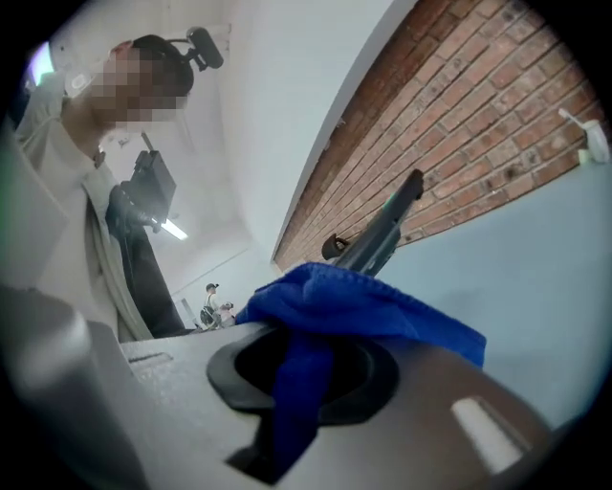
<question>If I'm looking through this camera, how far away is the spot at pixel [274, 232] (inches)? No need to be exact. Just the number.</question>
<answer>75</answer>
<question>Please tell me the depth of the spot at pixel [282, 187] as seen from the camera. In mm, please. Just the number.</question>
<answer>1104</answer>
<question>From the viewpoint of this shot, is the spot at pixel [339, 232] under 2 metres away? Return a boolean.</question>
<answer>True</answer>
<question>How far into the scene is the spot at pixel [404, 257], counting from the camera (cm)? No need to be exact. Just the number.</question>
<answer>56</answer>
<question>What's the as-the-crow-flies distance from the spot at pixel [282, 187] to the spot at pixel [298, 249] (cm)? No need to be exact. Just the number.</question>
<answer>97</answer>
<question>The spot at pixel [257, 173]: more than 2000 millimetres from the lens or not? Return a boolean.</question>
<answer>False</answer>
